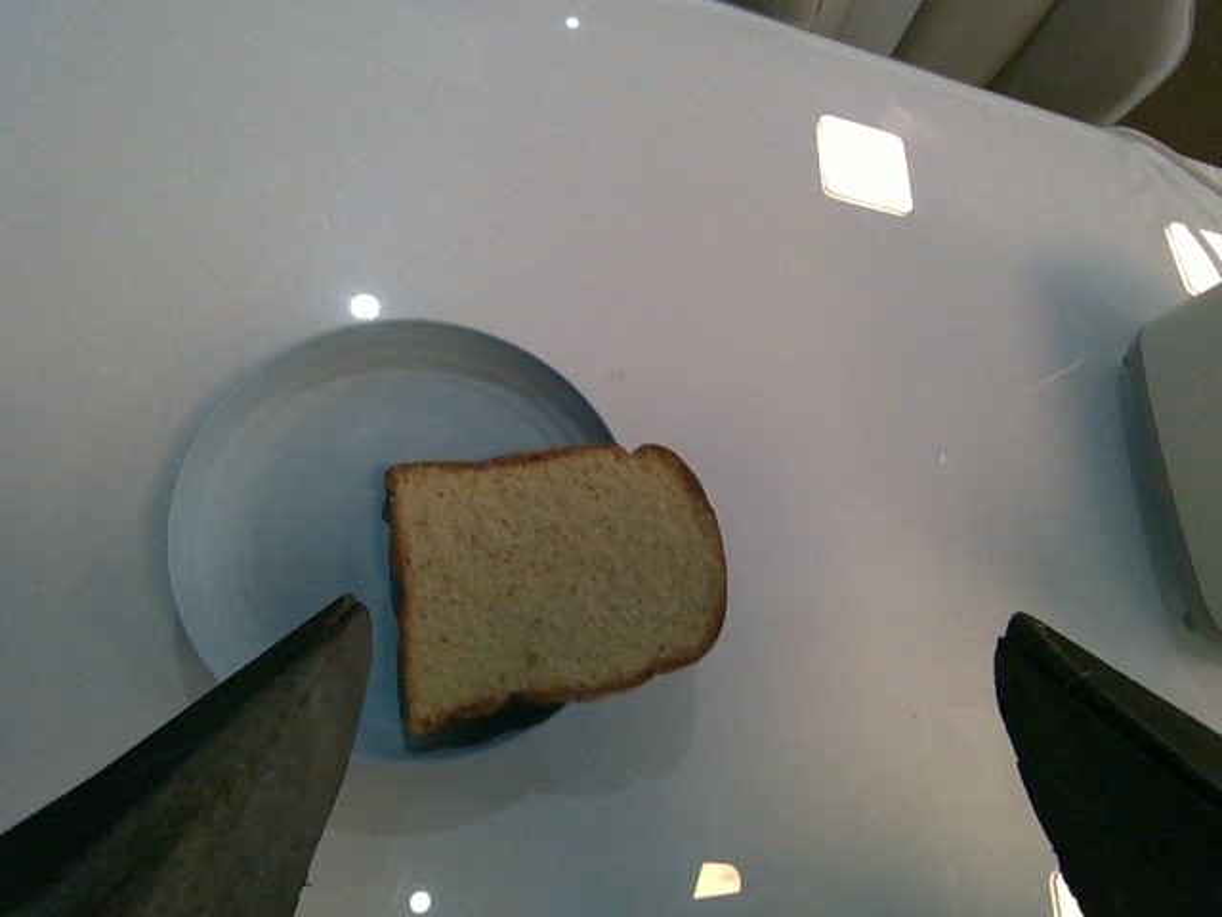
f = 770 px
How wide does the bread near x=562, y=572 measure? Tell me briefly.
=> I'd put it at 0.135 m.
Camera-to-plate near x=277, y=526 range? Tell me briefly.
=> The plate near x=277, y=526 sits about 0.322 m away.
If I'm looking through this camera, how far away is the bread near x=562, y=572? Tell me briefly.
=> The depth is 0.317 m.
